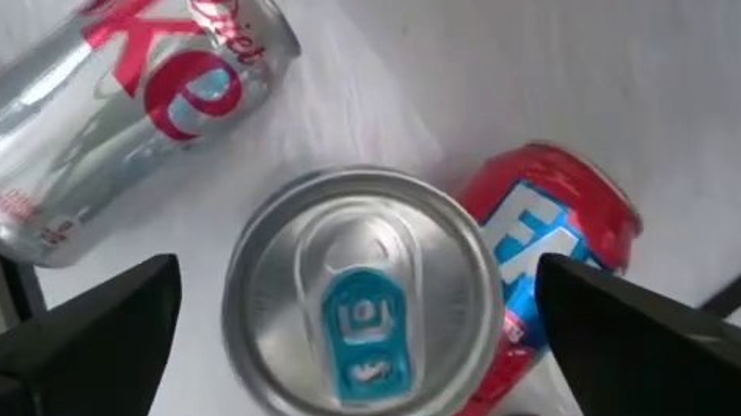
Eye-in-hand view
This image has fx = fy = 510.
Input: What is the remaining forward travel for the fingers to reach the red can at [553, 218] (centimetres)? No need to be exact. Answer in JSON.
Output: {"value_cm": 6}
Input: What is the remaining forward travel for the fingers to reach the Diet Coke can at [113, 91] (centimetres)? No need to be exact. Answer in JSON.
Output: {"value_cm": 6}
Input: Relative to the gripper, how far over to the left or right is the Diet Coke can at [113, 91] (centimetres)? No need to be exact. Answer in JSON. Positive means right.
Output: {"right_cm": -7}
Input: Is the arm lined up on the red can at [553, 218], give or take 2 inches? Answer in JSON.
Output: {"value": false}
